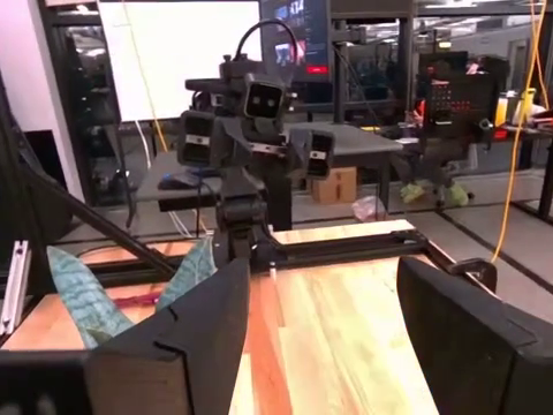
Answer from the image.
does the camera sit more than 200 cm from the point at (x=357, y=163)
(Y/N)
N
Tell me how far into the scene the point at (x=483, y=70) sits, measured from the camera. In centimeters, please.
215.9
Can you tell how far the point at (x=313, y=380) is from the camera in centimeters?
45.4
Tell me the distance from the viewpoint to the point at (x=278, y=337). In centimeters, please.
53.4
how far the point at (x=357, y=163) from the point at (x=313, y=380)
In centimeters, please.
73.2
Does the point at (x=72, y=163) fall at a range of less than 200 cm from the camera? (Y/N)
N
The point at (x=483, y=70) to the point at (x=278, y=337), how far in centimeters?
226.8
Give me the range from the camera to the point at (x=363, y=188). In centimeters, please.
342.2
